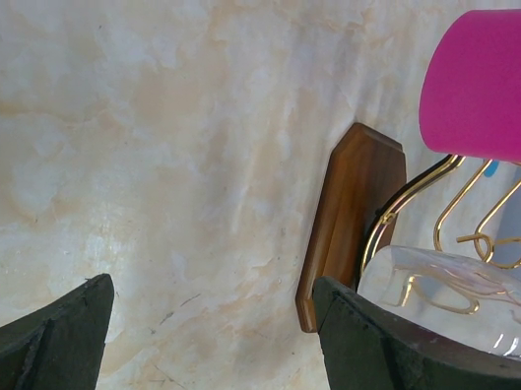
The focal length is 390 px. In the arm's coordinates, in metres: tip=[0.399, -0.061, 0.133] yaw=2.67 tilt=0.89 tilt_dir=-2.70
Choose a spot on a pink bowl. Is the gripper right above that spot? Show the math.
Pink bowl: at (469, 117)
Spot straight below the gripper: (103, 237)
Error right in the picture ~ 0.164 m
Error up in the picture ~ 0.069 m
Picture right, in the arm's axes = (cos(yaw), sin(yaw)) = (cos(2.67), sin(2.67)) = (-0.891, 0.454)
Picture up, in the arm's axes = (-sin(yaw), cos(yaw)) = (-0.454, -0.891)
Move = error right * picture right + error up * picture up = 0.164 * (-0.891, 0.454) + 0.069 * (-0.454, -0.891) = (-0.177, 0.013) m
Goal = tip + move = (0.399, -0.061) + (-0.177, 0.013) = (0.222, -0.048) m
Distance to move = sqrt((-0.177)**2 + 0.013**2) = 0.177 m
Lined up (within 0.02 m)? 0.177 >= 0.02, so no
